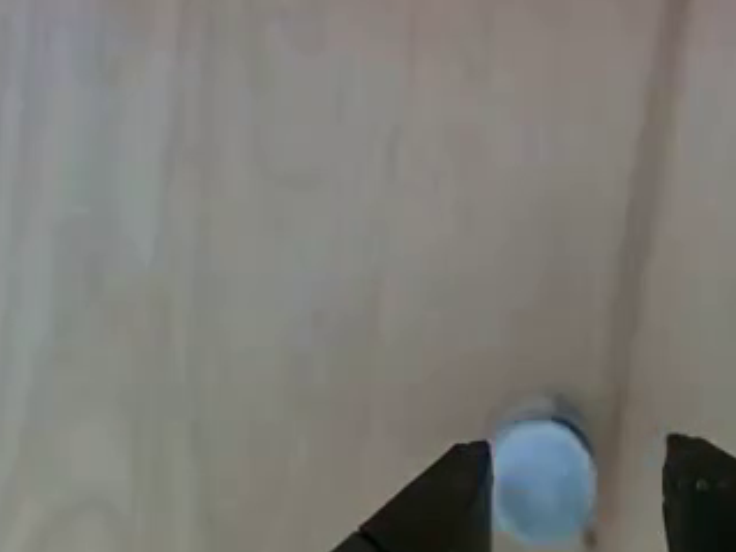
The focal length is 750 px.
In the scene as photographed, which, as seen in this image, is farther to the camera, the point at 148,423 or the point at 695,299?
the point at 148,423

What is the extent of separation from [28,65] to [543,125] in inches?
4.24

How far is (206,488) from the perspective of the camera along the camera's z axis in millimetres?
165

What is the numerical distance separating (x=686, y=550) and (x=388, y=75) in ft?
0.351

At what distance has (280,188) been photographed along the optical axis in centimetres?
16.0

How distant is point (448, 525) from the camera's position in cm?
7.4

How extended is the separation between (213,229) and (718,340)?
0.106 m

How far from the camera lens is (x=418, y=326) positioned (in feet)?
0.506

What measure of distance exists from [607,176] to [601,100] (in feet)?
0.049

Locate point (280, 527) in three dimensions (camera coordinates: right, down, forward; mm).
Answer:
(-18, 54, 162)

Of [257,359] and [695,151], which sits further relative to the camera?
[257,359]

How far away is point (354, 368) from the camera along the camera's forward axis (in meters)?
0.157

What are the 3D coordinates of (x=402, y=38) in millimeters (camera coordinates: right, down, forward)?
(8, -47, 154)

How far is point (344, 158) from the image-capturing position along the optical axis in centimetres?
15.7

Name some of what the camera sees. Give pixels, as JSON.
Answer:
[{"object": "loose food coloring bottle", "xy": [541, 476]}]

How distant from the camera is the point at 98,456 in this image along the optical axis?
0.170 m

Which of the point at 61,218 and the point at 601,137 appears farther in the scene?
the point at 61,218

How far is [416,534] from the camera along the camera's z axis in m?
0.073
